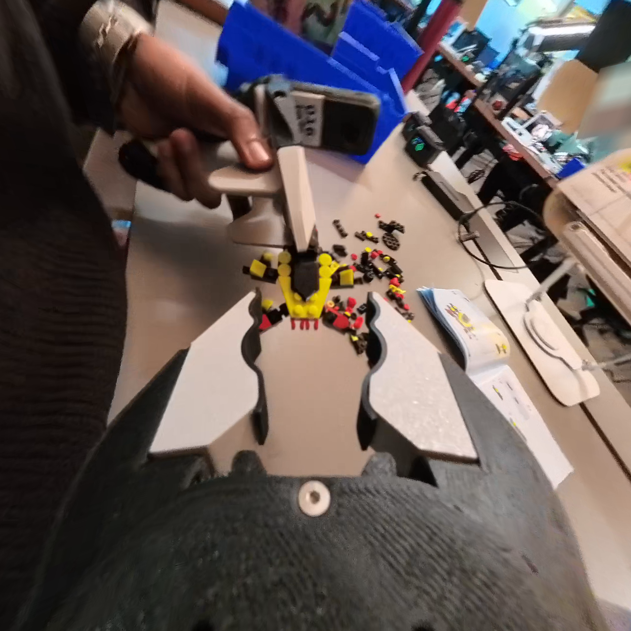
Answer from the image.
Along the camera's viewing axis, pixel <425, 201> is 548 mm out.
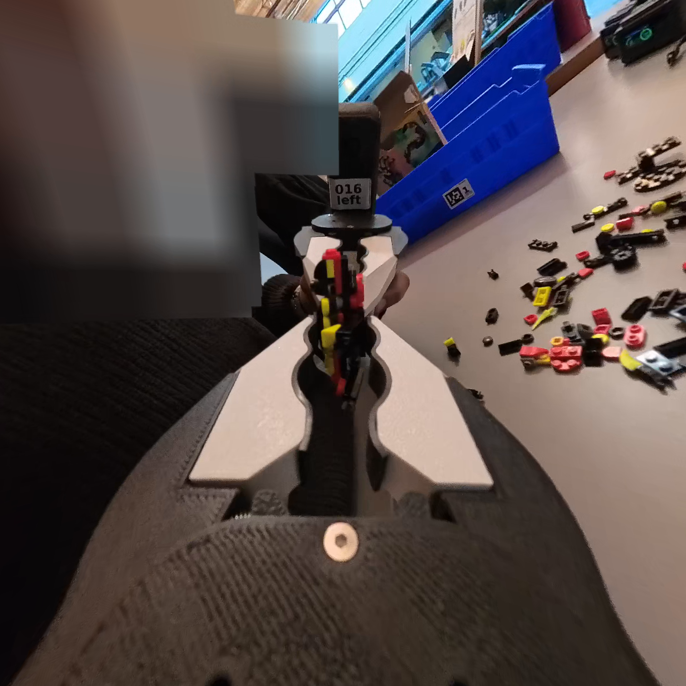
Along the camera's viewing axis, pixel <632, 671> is 40 mm out.
